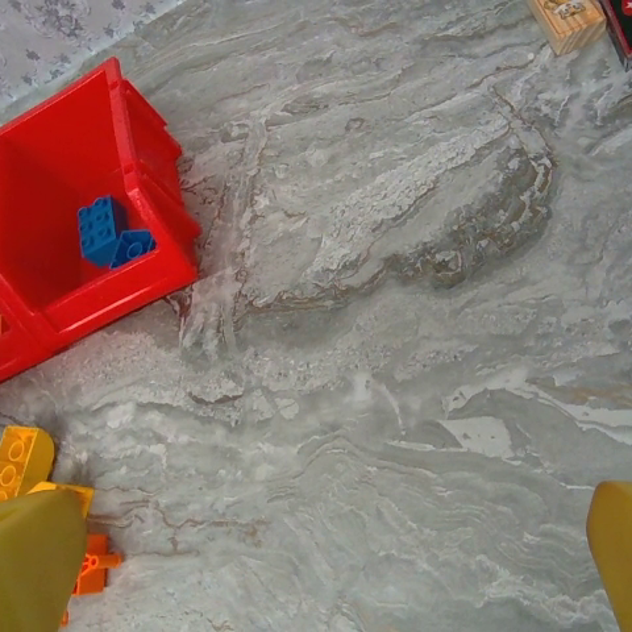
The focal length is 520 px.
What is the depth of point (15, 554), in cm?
7.5
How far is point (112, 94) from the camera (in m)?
0.357
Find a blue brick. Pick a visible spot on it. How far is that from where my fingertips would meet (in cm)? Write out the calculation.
Where the fingertips would meet: at (336, 511), depth ≈ 9.3 cm
Blue brick: at (102, 220), depth ≈ 39.2 cm
Forward = object depth - fingertip depth = 39.2 - 9.3 = 29.9 cm
Right of the fingertips ≈ -17.6 cm
Down from the fingertips ≈ -10.9 cm
Straight-line distance = √(forward² + right² + down²) = √(29.9² + (-17.6)² + (-10.9)²) = 36.4 cm
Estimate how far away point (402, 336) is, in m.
0.294
